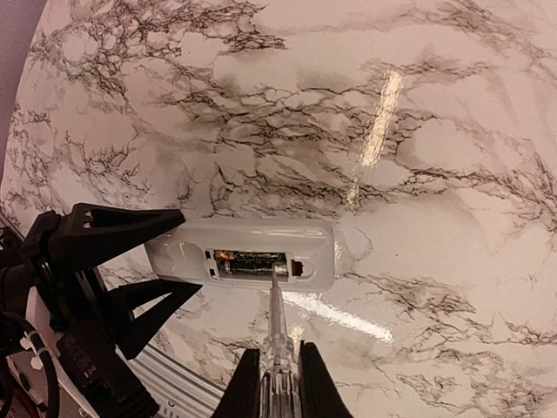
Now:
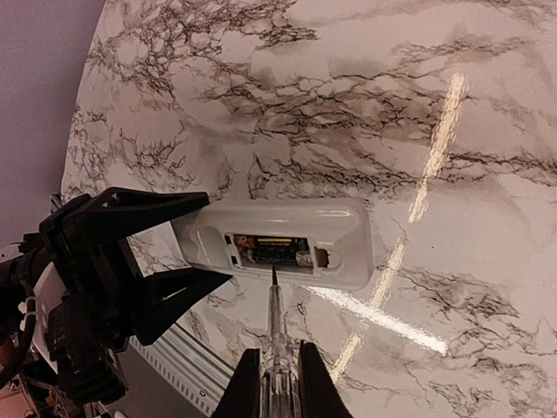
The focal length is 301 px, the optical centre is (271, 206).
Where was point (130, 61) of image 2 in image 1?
[77, 58]
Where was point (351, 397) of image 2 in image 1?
hidden
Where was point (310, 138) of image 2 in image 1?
[276, 150]
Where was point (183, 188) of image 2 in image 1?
[138, 197]
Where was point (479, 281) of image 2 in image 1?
[439, 283]
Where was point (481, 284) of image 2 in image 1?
[441, 286]
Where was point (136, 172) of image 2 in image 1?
[84, 179]
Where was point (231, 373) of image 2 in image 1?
[200, 381]
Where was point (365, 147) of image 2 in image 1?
[332, 161]
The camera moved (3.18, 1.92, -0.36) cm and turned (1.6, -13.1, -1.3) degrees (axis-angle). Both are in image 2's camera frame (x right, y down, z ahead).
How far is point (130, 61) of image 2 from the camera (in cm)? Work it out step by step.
Same point in image 1: (77, 58)
Lens distortion: too large to triangulate
Depth by eye ≈ 42.1 cm
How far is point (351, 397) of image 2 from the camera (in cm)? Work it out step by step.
Same point in image 1: hidden, so can't triangulate
Depth by eye ≈ 25.7 cm
